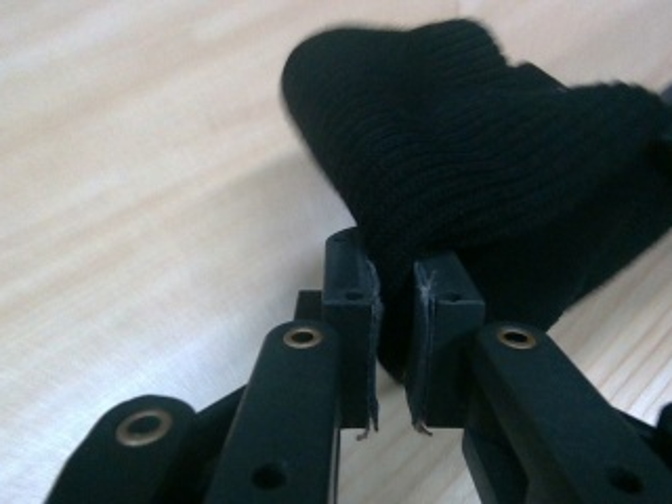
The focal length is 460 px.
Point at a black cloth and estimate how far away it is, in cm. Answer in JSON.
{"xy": [486, 162], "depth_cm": 9.2}
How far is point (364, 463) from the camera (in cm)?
11.9
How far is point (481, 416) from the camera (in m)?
0.073
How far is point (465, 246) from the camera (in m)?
0.090
